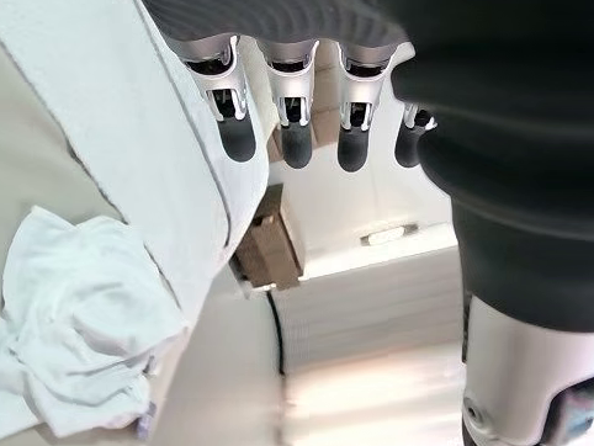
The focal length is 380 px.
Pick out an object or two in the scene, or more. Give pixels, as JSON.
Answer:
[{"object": "garment", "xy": [75, 332]}]

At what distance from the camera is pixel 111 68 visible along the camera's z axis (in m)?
0.568

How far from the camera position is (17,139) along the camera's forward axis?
0.387m

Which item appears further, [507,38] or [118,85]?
[118,85]

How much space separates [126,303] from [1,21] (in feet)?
0.994

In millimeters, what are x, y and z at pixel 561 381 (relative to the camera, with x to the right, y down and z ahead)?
(47, 28, 65)

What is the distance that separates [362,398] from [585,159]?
2393 millimetres

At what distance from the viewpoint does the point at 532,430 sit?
0.247ft

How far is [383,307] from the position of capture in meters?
2.483

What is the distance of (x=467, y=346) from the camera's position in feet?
0.265

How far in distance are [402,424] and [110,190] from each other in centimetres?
204.2

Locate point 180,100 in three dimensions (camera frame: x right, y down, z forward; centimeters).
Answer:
(-22.5, -23.7, 77.3)

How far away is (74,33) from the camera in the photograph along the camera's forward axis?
50.7 cm

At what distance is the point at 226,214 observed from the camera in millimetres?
908

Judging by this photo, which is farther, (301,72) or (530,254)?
(301,72)

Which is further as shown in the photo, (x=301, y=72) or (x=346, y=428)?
(x=346, y=428)

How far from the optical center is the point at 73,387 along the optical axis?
342 millimetres

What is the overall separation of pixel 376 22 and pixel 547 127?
0.039 meters
